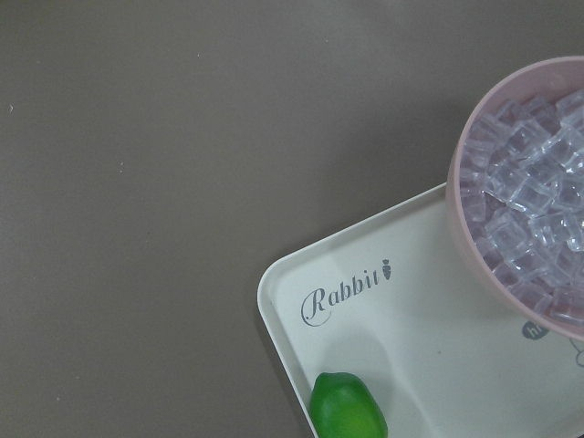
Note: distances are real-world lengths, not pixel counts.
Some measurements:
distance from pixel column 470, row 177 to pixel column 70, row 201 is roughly 33.2 cm
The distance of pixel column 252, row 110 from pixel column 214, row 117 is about 3.5 cm.
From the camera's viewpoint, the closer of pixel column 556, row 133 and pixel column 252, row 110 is pixel column 556, row 133.
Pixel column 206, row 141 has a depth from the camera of 38.7 cm.
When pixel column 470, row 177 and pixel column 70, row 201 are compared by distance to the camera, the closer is pixel column 470, row 177.
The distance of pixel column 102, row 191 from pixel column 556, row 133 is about 37.2 cm.
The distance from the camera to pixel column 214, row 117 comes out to 39.1 cm.
